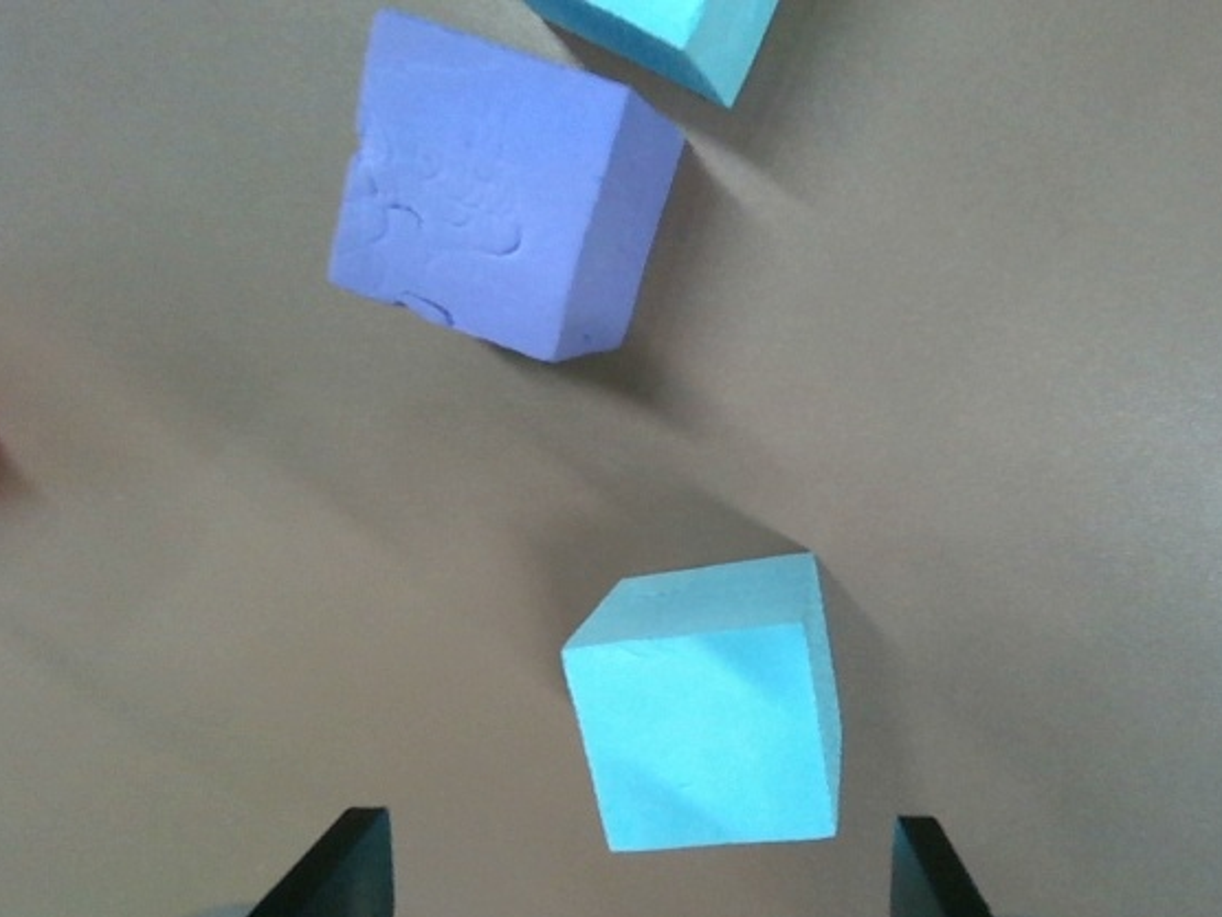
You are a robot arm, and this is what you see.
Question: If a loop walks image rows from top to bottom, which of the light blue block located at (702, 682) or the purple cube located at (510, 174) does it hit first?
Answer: the purple cube

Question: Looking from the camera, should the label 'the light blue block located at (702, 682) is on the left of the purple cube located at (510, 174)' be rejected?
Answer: yes

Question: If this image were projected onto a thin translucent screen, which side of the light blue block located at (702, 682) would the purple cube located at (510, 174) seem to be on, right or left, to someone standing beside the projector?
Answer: left

